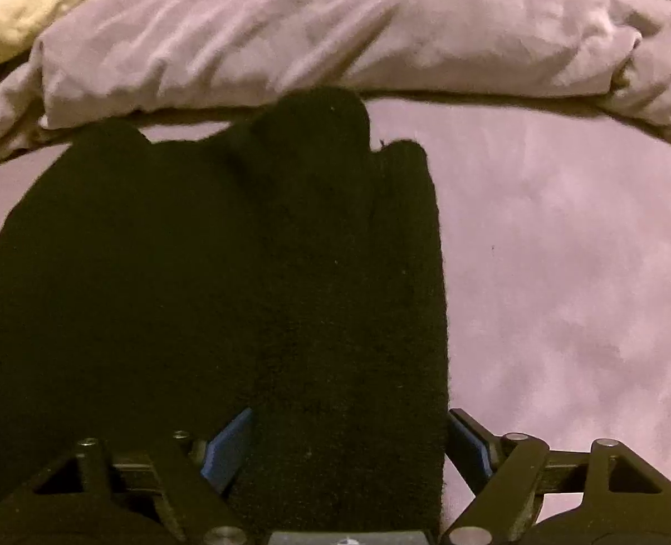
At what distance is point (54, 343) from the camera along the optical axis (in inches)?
5.84

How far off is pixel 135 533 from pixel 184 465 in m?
0.023

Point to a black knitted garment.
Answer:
(209, 299)

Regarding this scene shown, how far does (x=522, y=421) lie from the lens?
19.1 centimetres

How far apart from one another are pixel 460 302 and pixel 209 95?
296 mm

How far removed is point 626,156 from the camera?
1.078 ft

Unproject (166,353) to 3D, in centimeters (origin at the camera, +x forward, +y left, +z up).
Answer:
(15.2, 6.7, -3.0)

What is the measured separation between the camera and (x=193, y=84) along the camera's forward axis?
348 mm

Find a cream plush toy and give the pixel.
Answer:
[3,9]

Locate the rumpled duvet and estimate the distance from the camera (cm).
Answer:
(343, 32), 32.9 cm

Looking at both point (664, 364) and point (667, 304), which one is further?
point (667, 304)

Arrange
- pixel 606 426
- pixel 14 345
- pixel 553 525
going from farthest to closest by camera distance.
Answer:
pixel 606 426
pixel 14 345
pixel 553 525

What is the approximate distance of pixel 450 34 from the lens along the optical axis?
0.322 m

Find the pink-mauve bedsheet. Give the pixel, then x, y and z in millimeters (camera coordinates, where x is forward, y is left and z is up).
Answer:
[593, 304], at (233, -167, -17)

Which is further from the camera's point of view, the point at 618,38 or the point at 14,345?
the point at 618,38

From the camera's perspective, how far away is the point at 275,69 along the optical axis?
1.137 ft

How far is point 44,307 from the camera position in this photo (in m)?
0.156

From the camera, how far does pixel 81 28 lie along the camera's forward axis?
324 mm

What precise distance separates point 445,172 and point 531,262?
0.099 m

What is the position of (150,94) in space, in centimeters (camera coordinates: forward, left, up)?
(35.2, 17.9, 17.7)

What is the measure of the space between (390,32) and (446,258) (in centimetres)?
22.0
